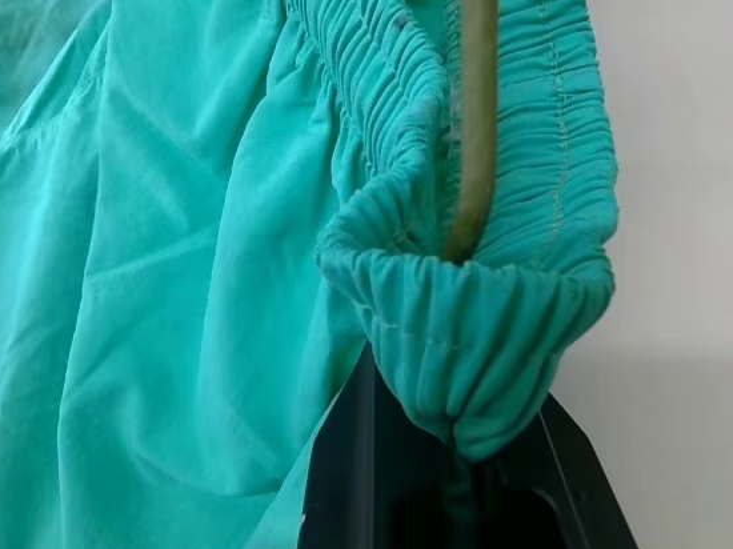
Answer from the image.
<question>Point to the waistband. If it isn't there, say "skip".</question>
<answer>[468, 319]</answer>
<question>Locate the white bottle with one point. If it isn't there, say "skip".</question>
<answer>skip</answer>
